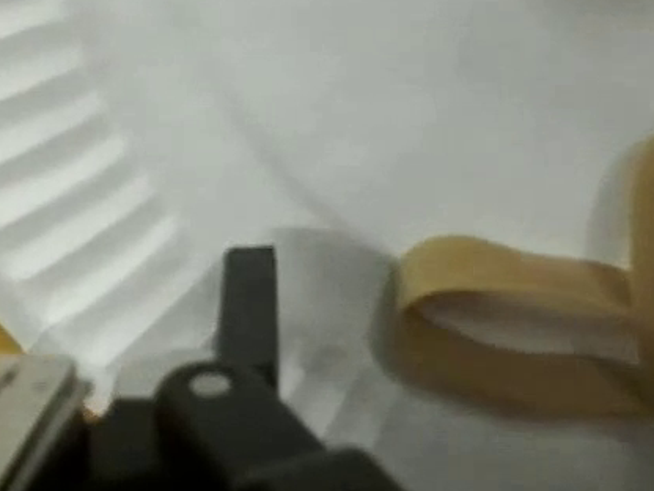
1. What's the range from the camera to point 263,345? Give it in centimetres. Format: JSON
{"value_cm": 13.1}
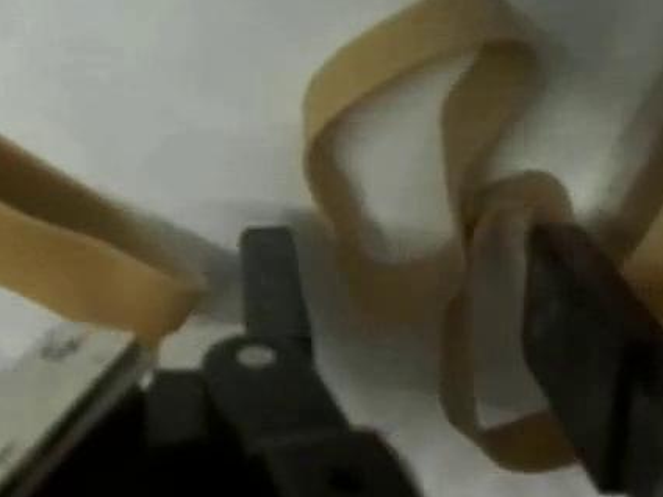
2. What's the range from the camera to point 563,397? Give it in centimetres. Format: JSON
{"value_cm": 15.4}
